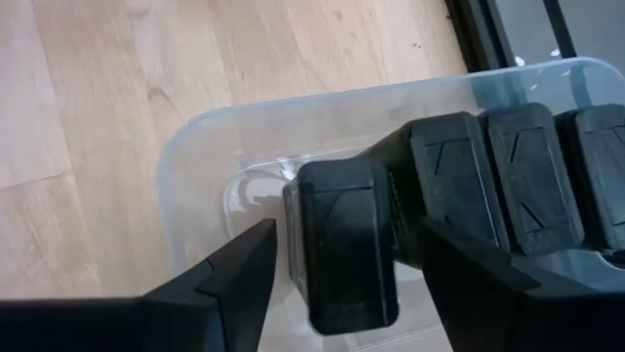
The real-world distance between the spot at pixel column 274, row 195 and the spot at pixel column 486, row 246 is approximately twelve centimetres.
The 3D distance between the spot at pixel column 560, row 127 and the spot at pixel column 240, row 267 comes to fourteen centimetres.
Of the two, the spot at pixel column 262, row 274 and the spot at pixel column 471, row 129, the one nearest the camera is the spot at pixel column 262, row 274.
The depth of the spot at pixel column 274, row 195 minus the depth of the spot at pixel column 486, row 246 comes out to ten centimetres.
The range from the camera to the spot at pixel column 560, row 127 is thirteen centimetres.
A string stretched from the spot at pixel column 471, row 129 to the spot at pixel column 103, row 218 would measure nineteen centimetres.
